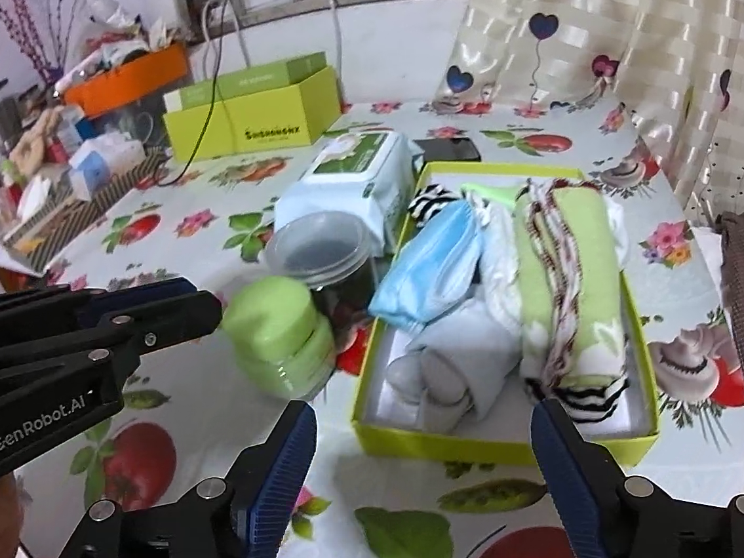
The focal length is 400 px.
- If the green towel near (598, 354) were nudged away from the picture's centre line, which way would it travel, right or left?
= right
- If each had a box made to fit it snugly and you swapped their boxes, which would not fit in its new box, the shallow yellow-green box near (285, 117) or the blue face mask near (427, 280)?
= the shallow yellow-green box
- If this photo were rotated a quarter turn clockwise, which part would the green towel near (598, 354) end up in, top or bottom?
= bottom
